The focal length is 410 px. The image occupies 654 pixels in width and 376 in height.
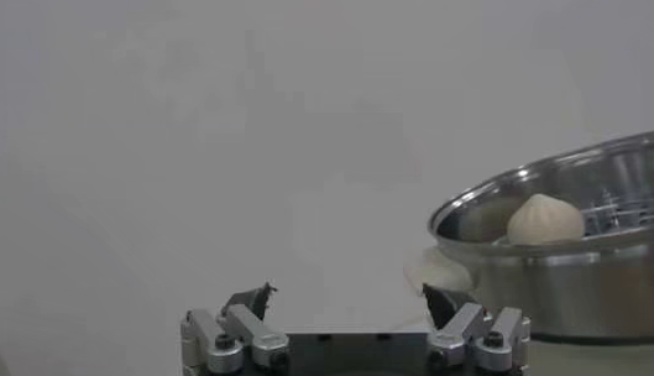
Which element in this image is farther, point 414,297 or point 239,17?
point 414,297

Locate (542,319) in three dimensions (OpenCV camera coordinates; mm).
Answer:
(150, 92, 279)

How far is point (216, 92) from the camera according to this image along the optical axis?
0.625 meters

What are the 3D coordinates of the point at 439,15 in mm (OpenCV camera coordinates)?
(176, -270, 643)

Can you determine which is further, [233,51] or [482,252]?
[233,51]

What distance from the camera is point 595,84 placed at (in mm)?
679

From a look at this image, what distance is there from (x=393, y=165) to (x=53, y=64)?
53.5 centimetres

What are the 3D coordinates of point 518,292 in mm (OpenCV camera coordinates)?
(137, 75, 288)

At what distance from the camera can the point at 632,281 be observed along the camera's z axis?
243mm

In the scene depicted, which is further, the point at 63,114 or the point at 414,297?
the point at 414,297

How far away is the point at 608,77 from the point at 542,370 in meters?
0.589

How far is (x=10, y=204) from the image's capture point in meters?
0.612

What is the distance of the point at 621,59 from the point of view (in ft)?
2.218

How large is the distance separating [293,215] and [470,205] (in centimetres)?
29.5

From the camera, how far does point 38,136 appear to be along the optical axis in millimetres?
606

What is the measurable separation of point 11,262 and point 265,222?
39.7 cm

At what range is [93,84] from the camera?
60.6 cm

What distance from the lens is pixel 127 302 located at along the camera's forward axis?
648 millimetres

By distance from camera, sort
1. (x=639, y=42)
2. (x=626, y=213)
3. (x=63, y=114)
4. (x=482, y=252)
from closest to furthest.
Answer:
(x=482, y=252) → (x=626, y=213) → (x=63, y=114) → (x=639, y=42)

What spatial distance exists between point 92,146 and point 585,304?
0.648 metres

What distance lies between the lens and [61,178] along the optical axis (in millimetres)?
616

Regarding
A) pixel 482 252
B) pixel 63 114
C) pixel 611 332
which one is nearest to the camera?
pixel 611 332

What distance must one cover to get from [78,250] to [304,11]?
510mm
